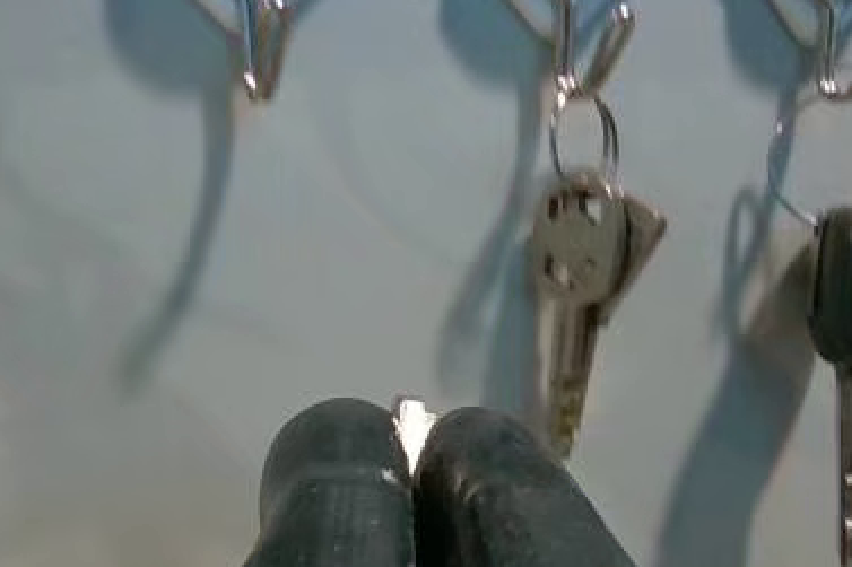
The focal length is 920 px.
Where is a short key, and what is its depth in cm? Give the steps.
Position in the image: (577, 240)
Endpoints: (579, 170), (579, 423)
Size in the image = 423 - 170 = 253 px
True size ≈ 4.9 cm
Distance from the camera = focal length · true size / size in the image = 920 · 4.9 / 253 = 17.8 cm
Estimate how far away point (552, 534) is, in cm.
7.2
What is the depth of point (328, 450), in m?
0.086
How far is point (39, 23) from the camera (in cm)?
14.6
